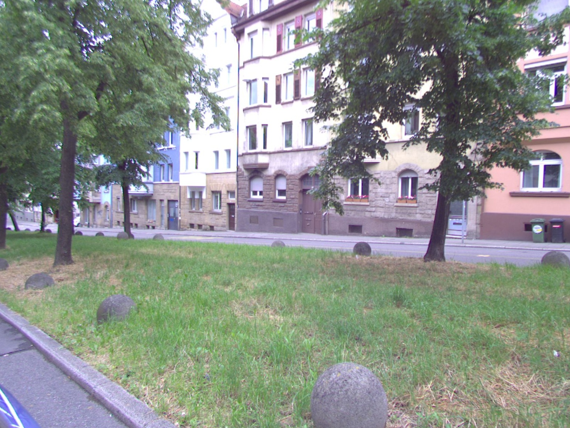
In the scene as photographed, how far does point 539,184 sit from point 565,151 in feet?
5.02

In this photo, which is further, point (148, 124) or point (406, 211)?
point (406, 211)

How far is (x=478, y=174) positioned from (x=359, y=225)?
47.9 ft

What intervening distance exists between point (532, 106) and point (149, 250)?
1144 cm

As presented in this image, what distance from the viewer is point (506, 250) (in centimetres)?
1251

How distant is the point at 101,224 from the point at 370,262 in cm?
4806

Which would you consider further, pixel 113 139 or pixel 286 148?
pixel 286 148

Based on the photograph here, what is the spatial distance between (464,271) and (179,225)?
31439mm

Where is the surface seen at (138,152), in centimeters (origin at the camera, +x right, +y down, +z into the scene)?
(-412, -169, 1106)

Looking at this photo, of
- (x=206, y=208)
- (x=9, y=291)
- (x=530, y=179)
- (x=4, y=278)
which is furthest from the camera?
(x=206, y=208)

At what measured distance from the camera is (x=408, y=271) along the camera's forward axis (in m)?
6.85

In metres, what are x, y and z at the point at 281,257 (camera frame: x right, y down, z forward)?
(-0.06, 1.06, 9.56)

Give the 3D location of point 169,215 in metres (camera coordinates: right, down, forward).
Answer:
(-10.98, 0.11, 37.27)

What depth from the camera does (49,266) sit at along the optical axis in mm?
10026

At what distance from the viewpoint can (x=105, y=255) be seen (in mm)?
11770

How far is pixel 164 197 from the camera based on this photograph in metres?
37.5

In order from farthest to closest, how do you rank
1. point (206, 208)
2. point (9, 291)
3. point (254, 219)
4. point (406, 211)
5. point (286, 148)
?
point (206, 208) > point (254, 219) > point (286, 148) > point (406, 211) > point (9, 291)

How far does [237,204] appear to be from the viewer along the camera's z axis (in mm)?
29319

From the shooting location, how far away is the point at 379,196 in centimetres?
2024

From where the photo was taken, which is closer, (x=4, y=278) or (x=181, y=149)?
(x=4, y=278)

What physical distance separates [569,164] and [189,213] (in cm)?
2801

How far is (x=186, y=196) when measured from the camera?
34486mm

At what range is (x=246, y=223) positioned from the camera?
28.4 meters
